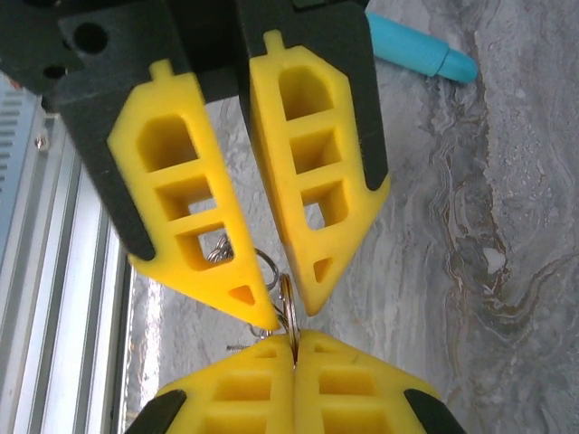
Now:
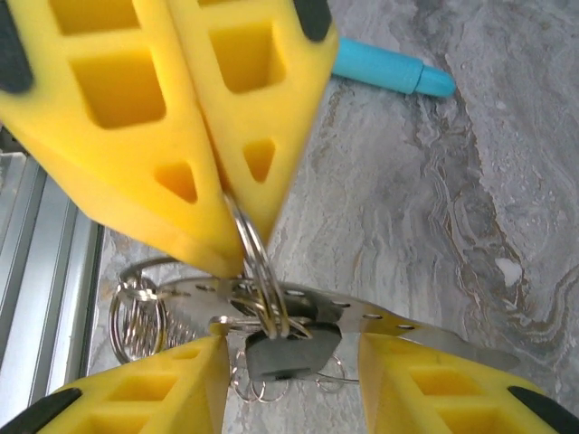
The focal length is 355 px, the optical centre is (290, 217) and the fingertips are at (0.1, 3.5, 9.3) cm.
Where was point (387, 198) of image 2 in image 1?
[394, 183]
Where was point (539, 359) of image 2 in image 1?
[503, 337]
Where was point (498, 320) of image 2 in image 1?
[475, 302]
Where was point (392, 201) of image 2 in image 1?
[398, 186]
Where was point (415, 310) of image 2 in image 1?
[404, 287]
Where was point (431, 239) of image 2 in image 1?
[428, 225]
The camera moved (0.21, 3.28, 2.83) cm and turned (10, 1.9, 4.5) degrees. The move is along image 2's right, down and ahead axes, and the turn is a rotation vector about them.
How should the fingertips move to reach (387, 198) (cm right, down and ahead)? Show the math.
Match in image 1: (394, 183)
Lens distortion: small
Corrected for the turn = (394, 183) rotated by (-10, -1.9, -4.5) degrees = (380, 238)
Disparity in y = 238 - 198 = 40 px
Pixels from centre = 238 - 217 = 21 px
Depth = (focal length * move down - pixels from centre * move ahead) / disparity = (355 * 3.28 - 21 * 2.83) / 40 = (1164.4 - 59.43) / 40 = 1104.97 / 40 = 27.6 cm
Right of the camera = (x - centre x) * depth / focal length = (387 - 290) * 27.6 / 355 = 7.5 cm
Down from the camera = (y - centre y) * depth / focal length = (198 - 217) * 27.6 / 355 = -1.5 cm
Offset = (right, down, depth) - fingertips = (7.5, -1.5, 27.6) - (0.1, 3.5, 9.3) = (7.4, -5.0, 18.3) cm
Is that point where the fingertips would close? no
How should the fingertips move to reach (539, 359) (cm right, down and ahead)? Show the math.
Match in image 1: (503, 337)
Lens distortion: small
Corrected for the turn = (503, 337) rotated by (-10, -1.9, -4.5) degrees = (514, 389)
Disparity in y = 389 - 359 = 30 px
Pixels from centre = 389 - 217 = 172 px
Depth = (focal length * move down - pixels from centre * move ahead) / disparity = (355 * 3.28 - 172 * 2.83) / 30 = (1164.4 - 486.76) / 30 = 677.64 / 30 = 22.6 cm
Right of the camera: about 16.0 cm
Down from the camera: about 9.2 cm
Offset = (right, down, depth) - fingertips = (16.0, 9.2, 22.6) - (0.1, 3.5, 9.3) = (15.9, 5.7, 13.3) cm
Is that point where the fingertips would close? no
